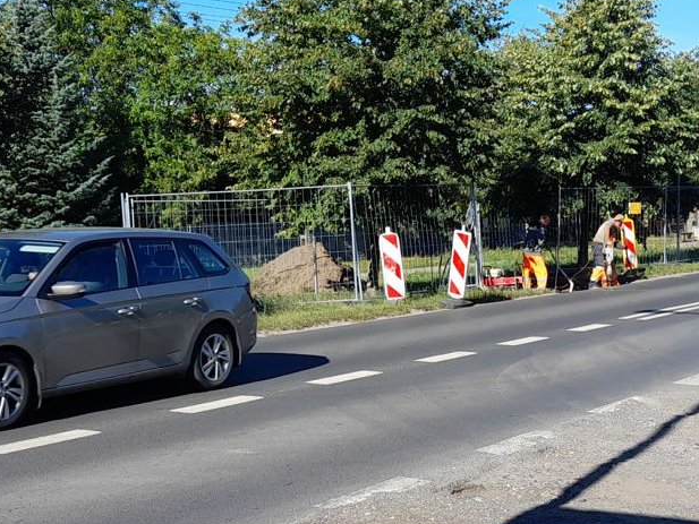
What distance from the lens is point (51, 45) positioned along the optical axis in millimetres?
38327

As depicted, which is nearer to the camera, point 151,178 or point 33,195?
point 33,195

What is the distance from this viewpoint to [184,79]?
4951cm

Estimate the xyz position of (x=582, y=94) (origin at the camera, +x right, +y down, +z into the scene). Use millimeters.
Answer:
(6583, -4734, 30867)

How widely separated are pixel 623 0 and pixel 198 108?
2373cm

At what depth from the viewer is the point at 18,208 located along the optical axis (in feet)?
114

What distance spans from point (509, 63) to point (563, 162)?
5.92 meters

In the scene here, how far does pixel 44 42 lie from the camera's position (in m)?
37.3

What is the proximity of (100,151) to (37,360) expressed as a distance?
31.3m

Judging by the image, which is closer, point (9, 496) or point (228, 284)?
point (9, 496)

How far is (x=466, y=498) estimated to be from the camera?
6.21 meters

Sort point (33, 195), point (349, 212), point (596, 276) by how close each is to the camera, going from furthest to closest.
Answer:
point (33, 195) > point (596, 276) > point (349, 212)

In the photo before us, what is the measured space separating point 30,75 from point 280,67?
19.8 feet

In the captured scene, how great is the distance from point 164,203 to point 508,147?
351 inches

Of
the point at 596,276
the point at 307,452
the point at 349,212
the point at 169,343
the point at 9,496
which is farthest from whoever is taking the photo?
the point at 596,276

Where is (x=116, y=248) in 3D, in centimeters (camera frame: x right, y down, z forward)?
(-210, -12, 977)

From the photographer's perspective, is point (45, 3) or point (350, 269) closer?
point (350, 269)

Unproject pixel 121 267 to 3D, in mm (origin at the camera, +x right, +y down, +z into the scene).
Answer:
(-2042, 50, 9720)

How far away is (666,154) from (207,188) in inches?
942

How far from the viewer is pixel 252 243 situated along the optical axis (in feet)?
71.3

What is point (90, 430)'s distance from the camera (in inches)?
333

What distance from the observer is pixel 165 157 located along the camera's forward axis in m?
49.0

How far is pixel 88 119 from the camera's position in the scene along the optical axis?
135ft
